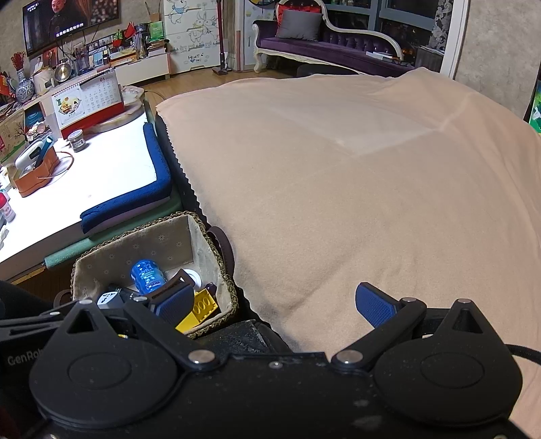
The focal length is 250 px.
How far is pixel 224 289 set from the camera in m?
0.293

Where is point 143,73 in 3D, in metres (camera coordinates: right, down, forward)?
(-1.327, -1.478, 1.925)

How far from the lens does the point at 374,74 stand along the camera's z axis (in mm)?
1299

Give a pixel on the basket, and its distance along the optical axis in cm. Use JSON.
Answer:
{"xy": [216, 256], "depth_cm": 31.9}

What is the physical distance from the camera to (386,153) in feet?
1.232

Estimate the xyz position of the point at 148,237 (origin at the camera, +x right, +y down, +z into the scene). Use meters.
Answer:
(-0.194, 0.023, 0.348)

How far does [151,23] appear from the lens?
5.925 feet

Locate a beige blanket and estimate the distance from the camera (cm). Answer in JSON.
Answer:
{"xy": [355, 188], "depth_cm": 31.6}

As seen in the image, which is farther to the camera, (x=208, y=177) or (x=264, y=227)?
(x=208, y=177)

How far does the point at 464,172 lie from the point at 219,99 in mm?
576

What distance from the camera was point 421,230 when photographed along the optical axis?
0.263 m

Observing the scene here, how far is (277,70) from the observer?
2224 millimetres

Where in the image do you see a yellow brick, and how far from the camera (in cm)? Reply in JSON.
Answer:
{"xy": [201, 309], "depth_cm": 28.5}

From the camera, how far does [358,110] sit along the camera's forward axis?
0.526m

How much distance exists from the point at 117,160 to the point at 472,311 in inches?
26.96

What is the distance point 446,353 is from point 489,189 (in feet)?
1.387

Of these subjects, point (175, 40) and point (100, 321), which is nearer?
point (100, 321)

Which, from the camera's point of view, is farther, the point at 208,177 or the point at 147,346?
the point at 208,177

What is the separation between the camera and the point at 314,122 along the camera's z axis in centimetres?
46.1

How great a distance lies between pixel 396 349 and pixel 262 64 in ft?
8.713
